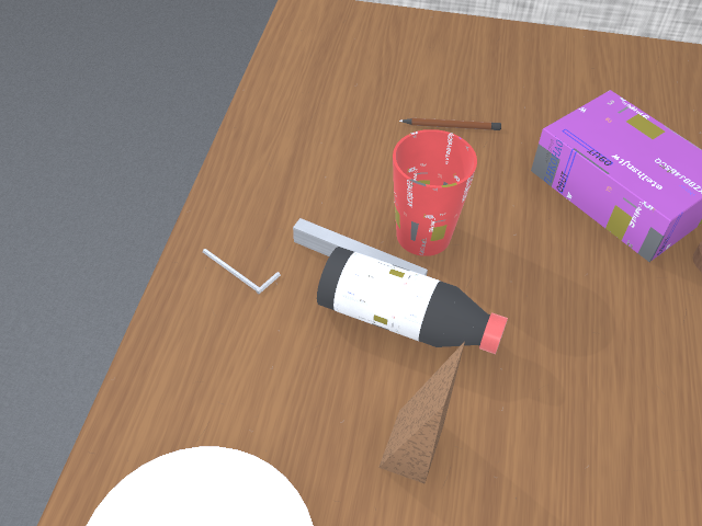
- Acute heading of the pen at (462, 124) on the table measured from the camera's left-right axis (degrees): 4
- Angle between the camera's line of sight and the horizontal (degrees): 51
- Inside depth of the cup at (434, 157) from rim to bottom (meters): 0.09
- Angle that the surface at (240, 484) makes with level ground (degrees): 28
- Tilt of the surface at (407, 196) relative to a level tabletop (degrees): 85
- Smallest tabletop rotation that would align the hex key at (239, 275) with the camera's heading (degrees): 52
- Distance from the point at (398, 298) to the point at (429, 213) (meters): 0.08
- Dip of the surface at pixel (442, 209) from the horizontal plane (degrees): 84
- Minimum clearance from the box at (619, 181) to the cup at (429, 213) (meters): 0.11
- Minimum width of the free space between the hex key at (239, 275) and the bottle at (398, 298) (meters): 0.05
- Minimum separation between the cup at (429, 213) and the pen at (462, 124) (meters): 0.12
